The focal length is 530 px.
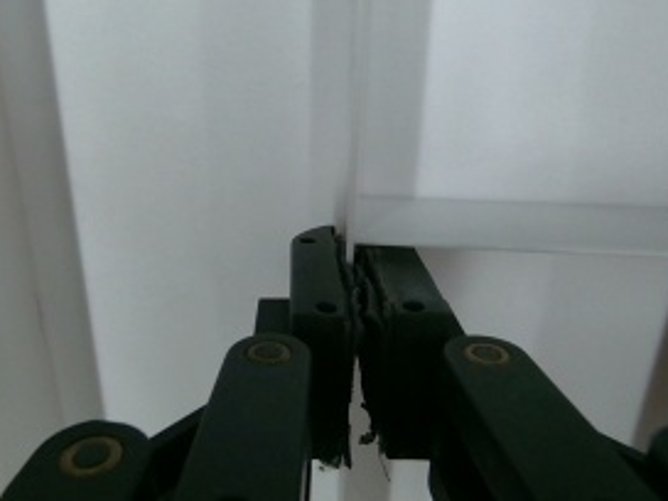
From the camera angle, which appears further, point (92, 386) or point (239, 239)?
point (92, 386)

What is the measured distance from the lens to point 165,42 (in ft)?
0.436

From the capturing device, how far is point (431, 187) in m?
0.132

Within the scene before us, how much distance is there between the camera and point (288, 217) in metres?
0.145

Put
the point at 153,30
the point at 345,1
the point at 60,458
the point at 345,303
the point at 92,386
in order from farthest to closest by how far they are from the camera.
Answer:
the point at 92,386, the point at 153,30, the point at 345,1, the point at 345,303, the point at 60,458

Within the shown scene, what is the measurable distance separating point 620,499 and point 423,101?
0.303 ft

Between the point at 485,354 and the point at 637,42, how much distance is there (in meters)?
0.099

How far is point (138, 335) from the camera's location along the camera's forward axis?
16.9 cm

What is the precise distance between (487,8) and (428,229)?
0.048 metres

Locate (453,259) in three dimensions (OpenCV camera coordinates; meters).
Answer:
(0.030, 0.002, 0.137)

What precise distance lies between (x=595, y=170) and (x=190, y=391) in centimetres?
13.7

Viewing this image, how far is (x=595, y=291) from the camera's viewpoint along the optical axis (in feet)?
0.439

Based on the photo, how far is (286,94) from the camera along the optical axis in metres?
0.126

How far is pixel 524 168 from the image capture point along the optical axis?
0.126 metres

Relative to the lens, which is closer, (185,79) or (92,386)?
(185,79)

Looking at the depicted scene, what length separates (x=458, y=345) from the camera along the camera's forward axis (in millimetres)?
74

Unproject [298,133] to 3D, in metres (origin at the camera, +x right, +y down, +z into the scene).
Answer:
(-0.009, -0.029, 0.130)

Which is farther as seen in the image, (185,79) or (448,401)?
(185,79)

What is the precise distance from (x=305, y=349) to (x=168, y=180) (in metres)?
0.093

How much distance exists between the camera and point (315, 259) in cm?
9.7

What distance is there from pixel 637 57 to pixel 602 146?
0.091 ft

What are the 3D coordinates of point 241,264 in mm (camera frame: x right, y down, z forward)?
(-28, 4, 158)

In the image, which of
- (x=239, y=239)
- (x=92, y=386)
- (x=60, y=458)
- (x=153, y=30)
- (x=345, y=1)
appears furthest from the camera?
(x=92, y=386)
